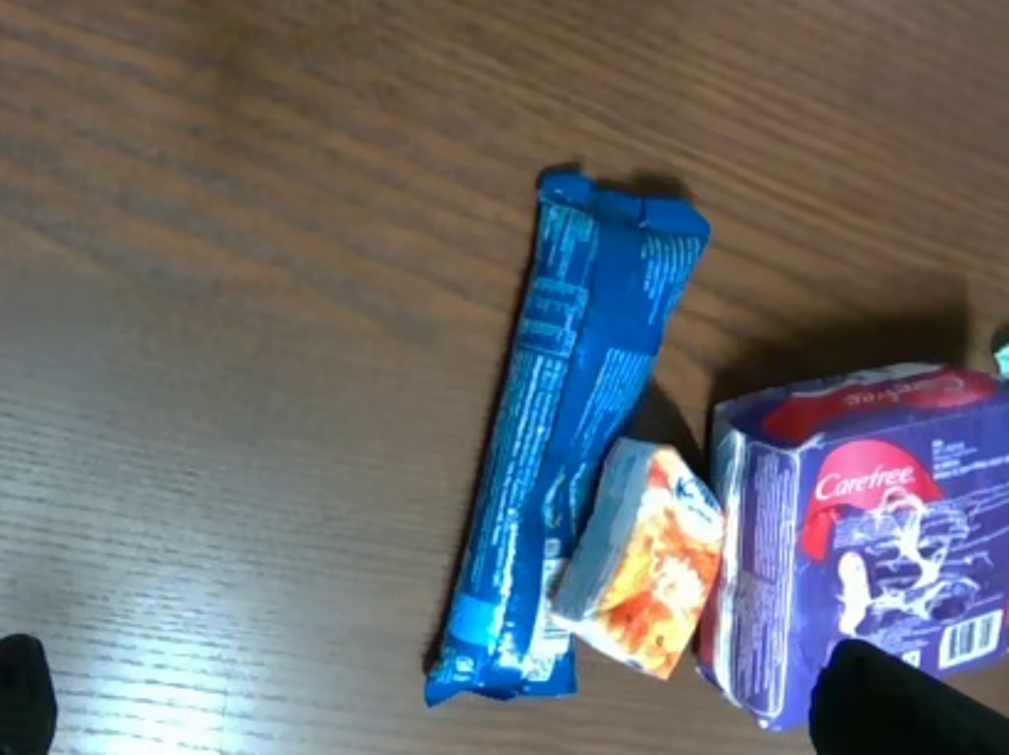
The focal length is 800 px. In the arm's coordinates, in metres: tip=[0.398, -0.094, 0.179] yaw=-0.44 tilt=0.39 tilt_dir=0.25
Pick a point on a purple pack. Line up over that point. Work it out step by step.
Purple pack: at (874, 460)
Spot straight below the gripper: (254, 389)
Gap right in the picture ≈ 0.205 m
Gap up in the picture ≈ -0.023 m
Picture right, in the arm's axes = (cos(yaw), sin(yaw)) = (cos(-0.44), sin(-0.44)) = (0.905, -0.426)
Picture up, in the arm's axes = (-sin(yaw), cos(yaw)) = (0.426, 0.905)
Move = gap right × picture right + gap up × picture up = 0.205 × (0.905, -0.426) + (-0.023) × (0.426, 0.905) = (0.176, -0.108) m
New position = tip + move = (0.398, -0.094) + (0.176, -0.108) = (0.574, -0.202) m
Length of the move = √(0.176² + (-0.108)²) = 0.206 m
Lined up to begin with (within 0.02 m)? 0.206 ≥ 0.02, so no
